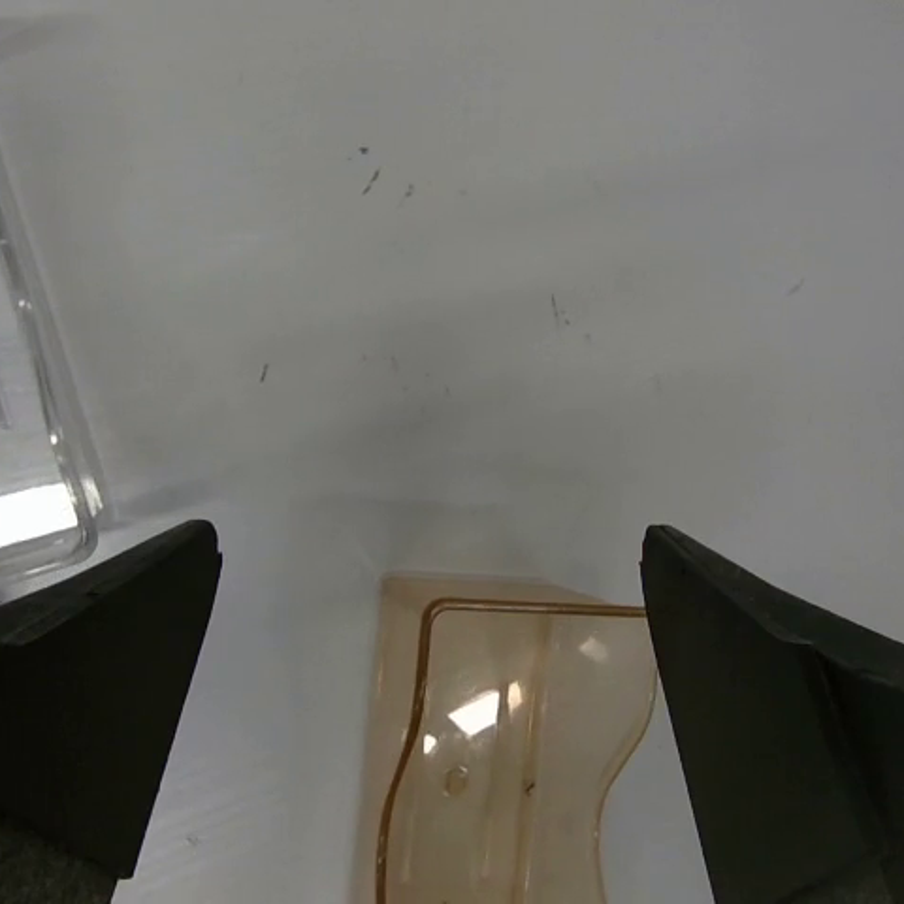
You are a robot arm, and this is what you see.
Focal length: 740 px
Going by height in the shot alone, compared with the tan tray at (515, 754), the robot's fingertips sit higher.
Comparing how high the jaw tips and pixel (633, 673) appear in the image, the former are higher.
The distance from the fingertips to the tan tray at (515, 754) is 17 cm.
